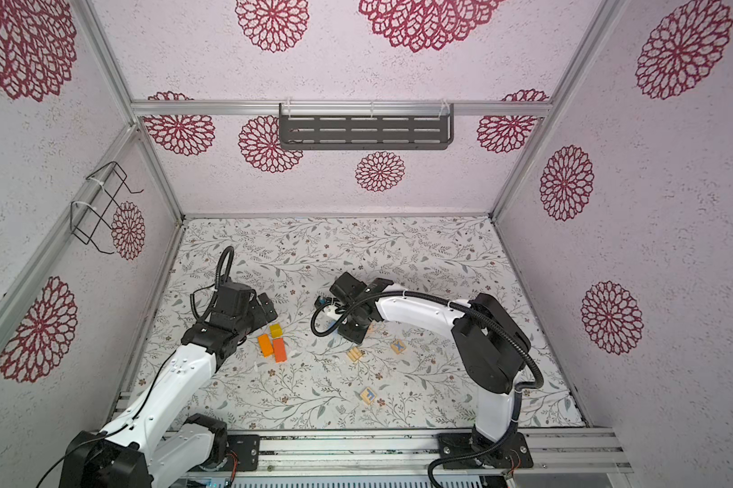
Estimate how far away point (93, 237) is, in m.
0.746
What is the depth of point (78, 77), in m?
0.772
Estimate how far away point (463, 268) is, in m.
1.086
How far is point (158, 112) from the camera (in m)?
0.964
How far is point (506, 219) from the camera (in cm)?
125.2
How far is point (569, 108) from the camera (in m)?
0.923
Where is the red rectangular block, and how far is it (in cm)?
(278, 344), 92.1 cm
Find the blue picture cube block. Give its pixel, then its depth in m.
(368, 395), 0.824 m
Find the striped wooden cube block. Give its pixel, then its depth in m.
(353, 354), 0.893 m
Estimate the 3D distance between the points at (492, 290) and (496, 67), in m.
0.632
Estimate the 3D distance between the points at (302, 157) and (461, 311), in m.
0.756
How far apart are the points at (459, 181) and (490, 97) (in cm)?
29.3
